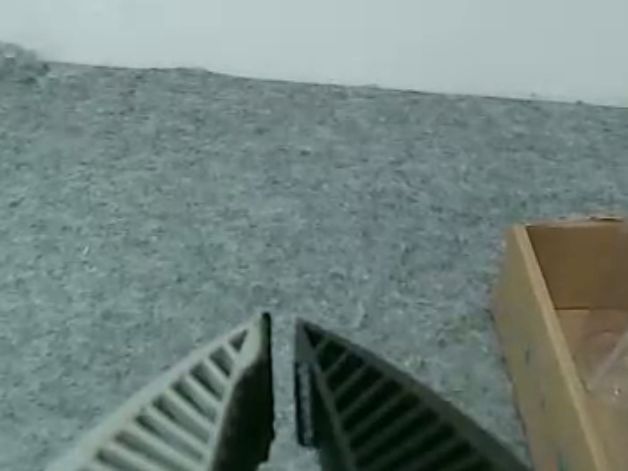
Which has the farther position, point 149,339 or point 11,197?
point 11,197

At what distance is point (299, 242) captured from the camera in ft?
1.196

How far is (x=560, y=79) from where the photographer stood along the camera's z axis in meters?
0.458

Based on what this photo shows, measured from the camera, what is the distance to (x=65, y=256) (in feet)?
1.150

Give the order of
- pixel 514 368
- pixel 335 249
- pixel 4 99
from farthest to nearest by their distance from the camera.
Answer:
pixel 4 99 > pixel 335 249 > pixel 514 368

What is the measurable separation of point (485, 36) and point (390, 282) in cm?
17.3

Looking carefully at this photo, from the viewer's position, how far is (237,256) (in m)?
0.356

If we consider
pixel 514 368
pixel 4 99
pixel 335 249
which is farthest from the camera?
pixel 4 99

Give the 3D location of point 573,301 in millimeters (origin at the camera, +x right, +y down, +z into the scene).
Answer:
(109, 28, 335)

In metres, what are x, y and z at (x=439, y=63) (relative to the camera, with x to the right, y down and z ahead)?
(0.072, -0.098, 0.455)

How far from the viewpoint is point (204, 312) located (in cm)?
33.1

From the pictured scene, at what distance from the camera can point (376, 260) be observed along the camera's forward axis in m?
0.358

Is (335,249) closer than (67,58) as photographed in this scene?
Yes

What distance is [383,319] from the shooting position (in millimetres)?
332

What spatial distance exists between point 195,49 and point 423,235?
179 millimetres

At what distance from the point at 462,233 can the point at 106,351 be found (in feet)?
0.543

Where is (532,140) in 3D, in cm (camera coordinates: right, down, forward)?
(11.9, -5.2, 43.3)

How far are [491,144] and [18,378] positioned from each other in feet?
0.845

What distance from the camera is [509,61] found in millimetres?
452

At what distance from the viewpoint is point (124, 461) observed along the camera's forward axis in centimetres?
9.3

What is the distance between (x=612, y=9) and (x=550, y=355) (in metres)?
0.244

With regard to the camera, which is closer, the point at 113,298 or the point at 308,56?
the point at 113,298

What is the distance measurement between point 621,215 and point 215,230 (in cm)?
19.7
